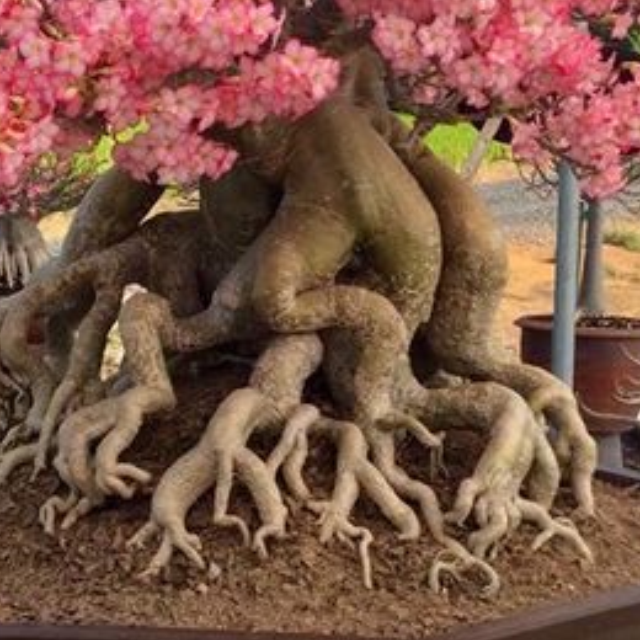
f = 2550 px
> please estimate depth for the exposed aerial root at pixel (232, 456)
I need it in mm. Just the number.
2244
